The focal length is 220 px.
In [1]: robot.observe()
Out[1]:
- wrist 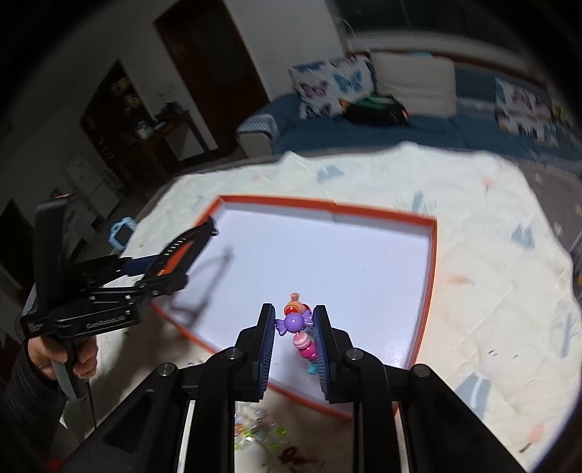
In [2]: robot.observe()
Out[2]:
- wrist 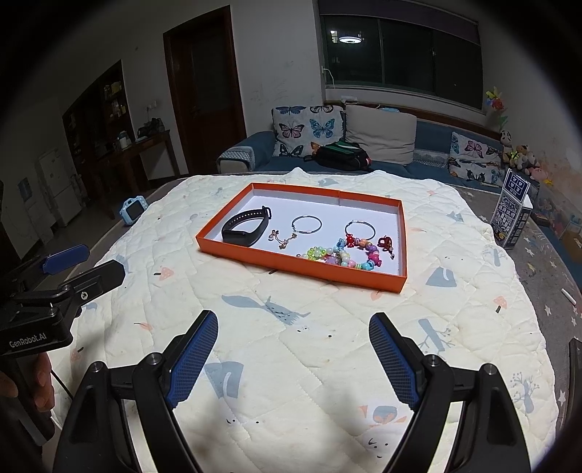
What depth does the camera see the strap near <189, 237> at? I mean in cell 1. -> About 210 mm.
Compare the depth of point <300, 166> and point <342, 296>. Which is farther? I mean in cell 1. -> Point <300, 166>.
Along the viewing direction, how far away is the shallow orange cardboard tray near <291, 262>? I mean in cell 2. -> About 277 mm.
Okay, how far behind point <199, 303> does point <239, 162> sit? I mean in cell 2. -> About 1103 mm.
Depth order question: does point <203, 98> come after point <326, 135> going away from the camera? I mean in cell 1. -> Yes.
